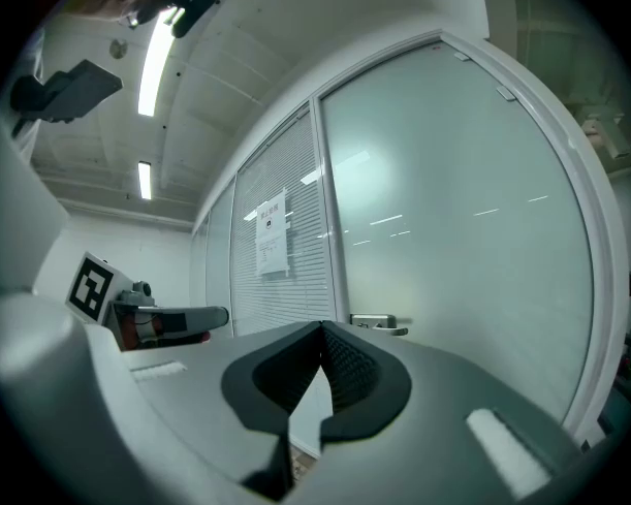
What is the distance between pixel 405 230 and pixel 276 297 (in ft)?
2.285

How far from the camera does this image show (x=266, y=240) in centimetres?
89.4

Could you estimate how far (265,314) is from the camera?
0.883m

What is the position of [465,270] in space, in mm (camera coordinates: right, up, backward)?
(420, -55, -333)

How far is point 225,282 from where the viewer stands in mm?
1386

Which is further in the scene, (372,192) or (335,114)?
(335,114)

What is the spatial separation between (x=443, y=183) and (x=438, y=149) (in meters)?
0.128

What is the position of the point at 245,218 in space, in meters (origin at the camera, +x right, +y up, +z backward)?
(-0.551, 0.263, -1.150)

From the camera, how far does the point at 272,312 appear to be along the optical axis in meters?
0.841

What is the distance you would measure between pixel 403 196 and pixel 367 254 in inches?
9.38

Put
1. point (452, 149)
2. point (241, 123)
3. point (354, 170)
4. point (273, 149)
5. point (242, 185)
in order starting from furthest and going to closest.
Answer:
1. point (241, 123)
2. point (242, 185)
3. point (273, 149)
4. point (354, 170)
5. point (452, 149)

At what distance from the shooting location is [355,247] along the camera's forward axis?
576 mm

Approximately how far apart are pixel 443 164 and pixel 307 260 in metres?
0.630

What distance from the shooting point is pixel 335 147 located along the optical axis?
65.8cm

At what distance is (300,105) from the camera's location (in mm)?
794

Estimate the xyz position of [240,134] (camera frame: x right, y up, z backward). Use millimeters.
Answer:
(-984, 1492, -1592)

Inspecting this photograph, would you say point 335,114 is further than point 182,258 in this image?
No

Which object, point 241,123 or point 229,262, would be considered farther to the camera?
point 241,123

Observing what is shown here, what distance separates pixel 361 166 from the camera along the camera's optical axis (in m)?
0.564

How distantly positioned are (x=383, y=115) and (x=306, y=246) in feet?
2.217

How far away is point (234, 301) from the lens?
47.45 inches

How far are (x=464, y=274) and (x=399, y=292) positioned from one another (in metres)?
0.206

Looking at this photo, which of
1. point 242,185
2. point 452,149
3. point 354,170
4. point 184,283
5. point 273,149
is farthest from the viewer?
point 184,283
